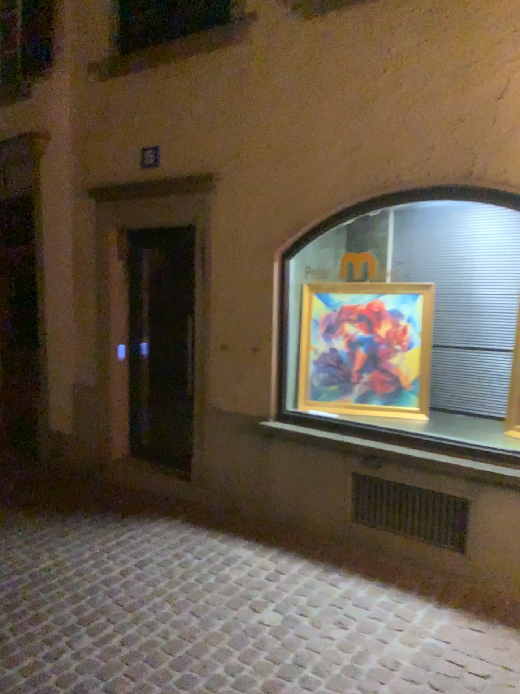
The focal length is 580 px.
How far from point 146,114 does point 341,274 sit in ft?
6.68

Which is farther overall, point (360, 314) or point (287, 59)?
point (360, 314)

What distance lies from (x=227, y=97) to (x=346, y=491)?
2.70 metres

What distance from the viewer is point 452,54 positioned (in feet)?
9.99

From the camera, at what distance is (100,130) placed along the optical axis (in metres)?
4.79

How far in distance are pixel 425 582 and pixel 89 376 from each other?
3098 millimetres

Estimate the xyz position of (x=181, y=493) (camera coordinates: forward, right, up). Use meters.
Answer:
(4.38, -0.58, -1.16)

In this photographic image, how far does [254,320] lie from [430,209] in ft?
4.80

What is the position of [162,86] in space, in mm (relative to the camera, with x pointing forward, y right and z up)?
(4266, -707, 1850)

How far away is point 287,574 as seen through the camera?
10.6 feet

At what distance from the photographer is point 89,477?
4809 mm

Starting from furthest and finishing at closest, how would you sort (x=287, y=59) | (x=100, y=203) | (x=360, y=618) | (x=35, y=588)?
(x=100, y=203)
(x=287, y=59)
(x=35, y=588)
(x=360, y=618)

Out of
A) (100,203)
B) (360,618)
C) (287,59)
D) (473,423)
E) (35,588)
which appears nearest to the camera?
(360,618)

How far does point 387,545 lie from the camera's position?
11.3 feet

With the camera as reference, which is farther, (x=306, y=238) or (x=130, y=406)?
(x=130, y=406)

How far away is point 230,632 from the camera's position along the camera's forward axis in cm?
273

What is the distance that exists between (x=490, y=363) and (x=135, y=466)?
115 inches

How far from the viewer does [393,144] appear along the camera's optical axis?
10.7ft

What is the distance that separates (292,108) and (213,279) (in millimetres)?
1235

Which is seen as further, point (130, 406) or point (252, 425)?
point (130, 406)

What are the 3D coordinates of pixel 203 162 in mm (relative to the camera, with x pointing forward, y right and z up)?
(4078, -391, 1237)

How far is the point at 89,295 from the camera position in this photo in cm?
489

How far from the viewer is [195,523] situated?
13.1 ft
